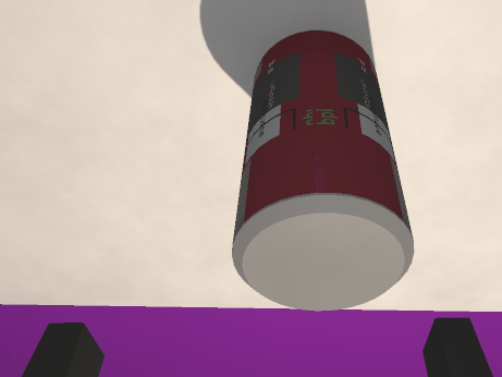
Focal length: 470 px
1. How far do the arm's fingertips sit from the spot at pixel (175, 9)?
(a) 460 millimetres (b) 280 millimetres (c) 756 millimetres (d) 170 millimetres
d
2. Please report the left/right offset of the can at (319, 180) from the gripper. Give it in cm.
right 1.7 centimetres
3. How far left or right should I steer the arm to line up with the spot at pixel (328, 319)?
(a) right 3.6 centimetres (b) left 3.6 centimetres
a
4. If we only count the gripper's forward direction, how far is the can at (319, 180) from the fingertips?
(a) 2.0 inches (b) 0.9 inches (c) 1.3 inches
a
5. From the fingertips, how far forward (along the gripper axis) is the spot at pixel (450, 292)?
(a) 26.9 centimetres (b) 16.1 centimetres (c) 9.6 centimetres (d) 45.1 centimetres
b
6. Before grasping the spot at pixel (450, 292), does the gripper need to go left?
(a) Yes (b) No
b
